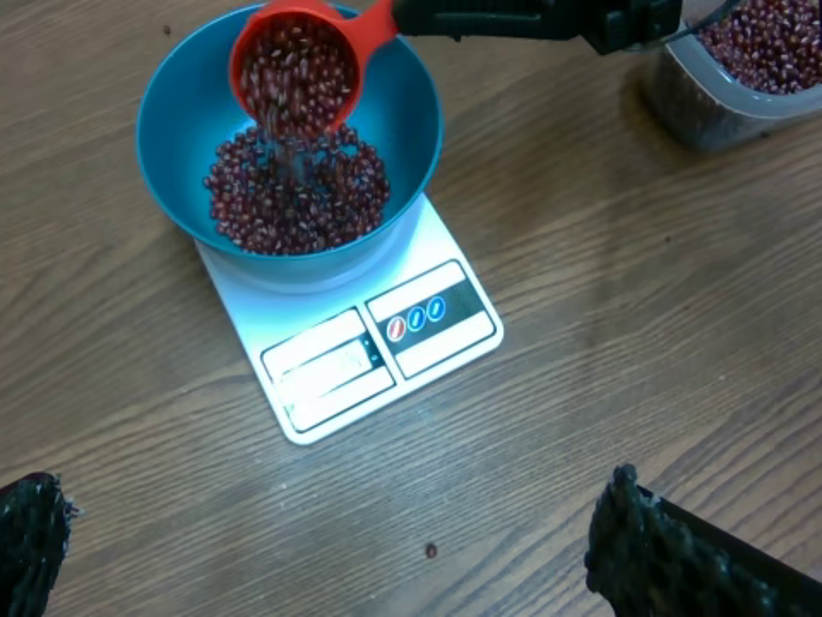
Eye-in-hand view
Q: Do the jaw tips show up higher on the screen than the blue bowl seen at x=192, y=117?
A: No.
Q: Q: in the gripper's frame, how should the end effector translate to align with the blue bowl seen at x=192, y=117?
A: 90 millimetres to the left; 28 millimetres up.
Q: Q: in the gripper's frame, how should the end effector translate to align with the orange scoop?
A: 14 millimetres to the right; 75 millimetres up.
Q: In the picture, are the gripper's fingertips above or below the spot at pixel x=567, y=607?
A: Above.
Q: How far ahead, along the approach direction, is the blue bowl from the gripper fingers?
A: Approx. 291 millimetres.
